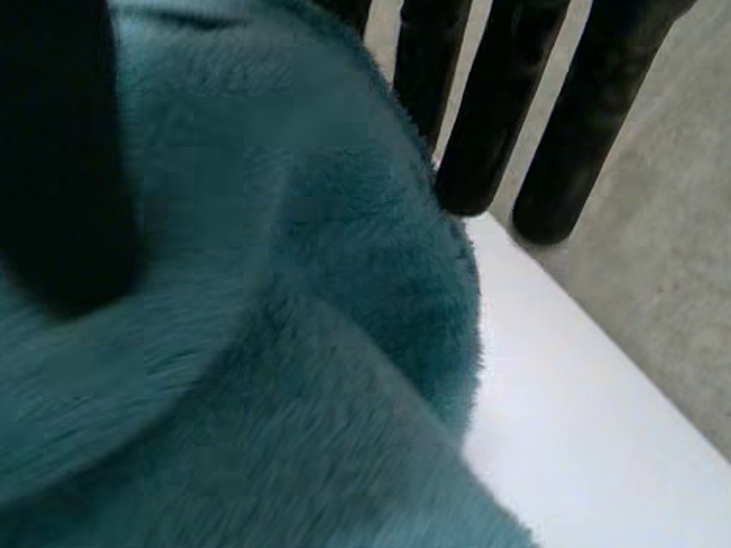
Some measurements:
(1) Tell me how far into the scene the spot at pixel (483, 269) sits, measured from the camera. (Unit: cm)
Solution: 48.3 centimetres.
(2) In this image, which is closer: the spot at pixel (525, 153) or the spot at pixel (722, 355)?
Solution: The spot at pixel (722, 355).
(3) Can you measure the spot at pixel (525, 153) to the spot at pixel (722, 355), in cm?
Solution: 23.3 centimetres.
(4) Camera-to-spot at pixel (539, 288) range, in cm?
Solution: 51.8 centimetres.
(5) In this picture, how far from the camera is the spot at pixel (706, 25), in cm?
Solution: 47.7 centimetres.
(6) Depth reading at the spot at pixel (517, 327), in cm?
Solution: 44.1 centimetres.
